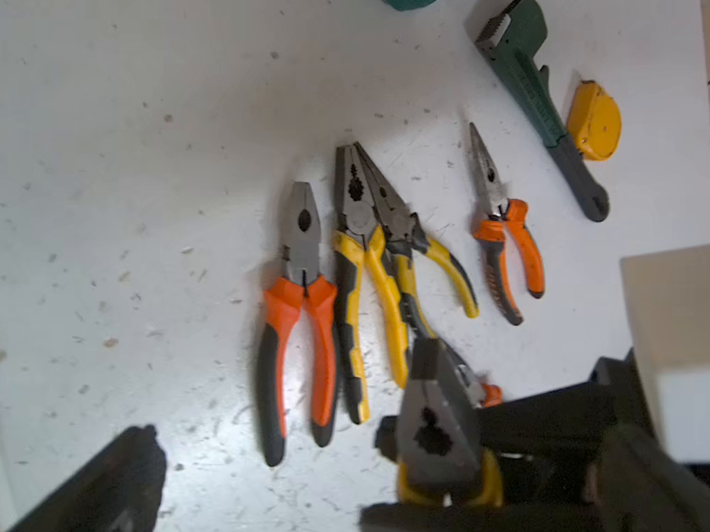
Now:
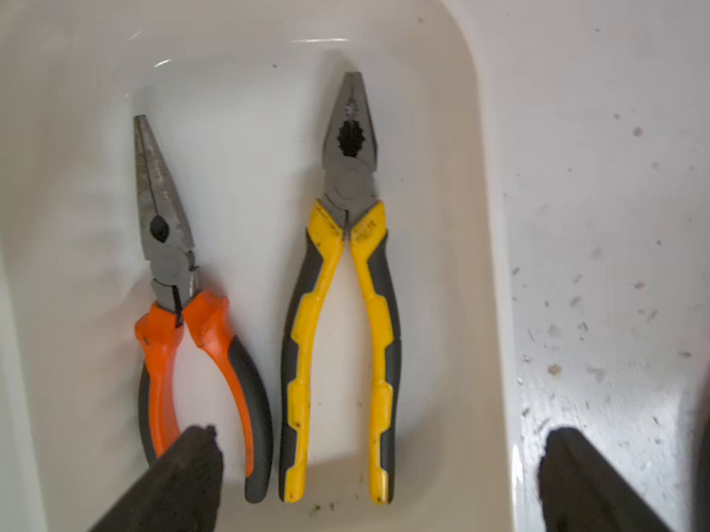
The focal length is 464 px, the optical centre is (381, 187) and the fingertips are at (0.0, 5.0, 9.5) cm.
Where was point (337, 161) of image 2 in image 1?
out of view
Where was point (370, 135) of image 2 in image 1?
out of view
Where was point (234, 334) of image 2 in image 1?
out of view
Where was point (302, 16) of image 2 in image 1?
out of view
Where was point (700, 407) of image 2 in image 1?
[254, 341]
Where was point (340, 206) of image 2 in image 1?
out of view
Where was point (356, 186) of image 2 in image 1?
out of view
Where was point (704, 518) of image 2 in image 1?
[263, 427]
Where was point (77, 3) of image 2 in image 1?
out of view
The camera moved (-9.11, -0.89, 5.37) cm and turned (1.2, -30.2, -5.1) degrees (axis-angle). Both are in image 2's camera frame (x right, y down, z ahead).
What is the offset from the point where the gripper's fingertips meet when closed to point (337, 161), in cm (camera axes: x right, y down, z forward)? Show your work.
In image 1: out of view, so can't triangulate
Depth ≈ 19.3 cm
Right of the camera = (x - centre x) * depth / focal length = (337 - 381) * 19.3 / 464 = -1.8 cm
Down from the camera = (y - centre y) * depth / focal length = (161 - 187) * 19.3 / 464 = -1.1 cm
From the fingertips = (right, down, depth) - fingertips = (-1.8, -1.1, 19.3) - (0.0, 5.0, 9.5) = (-1.8, -6.1, 9.8) cm
Is that point where the fingertips would close? no
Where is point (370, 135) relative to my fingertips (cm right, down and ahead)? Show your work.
In image 1: out of view, so can't triangulate
Depth ≈ 19.5 cm
Right of the camera ≈ -0.5 cm
Down from the camera ≈ -2.0 cm
From the fingertips = (right, down, depth) - fingertips = (-0.5, -2.0, 19.5) - (0.0, 5.0, 9.5) = (-0.5, -7.0, 10.0) cm
Is that point where the fingertips would close? no
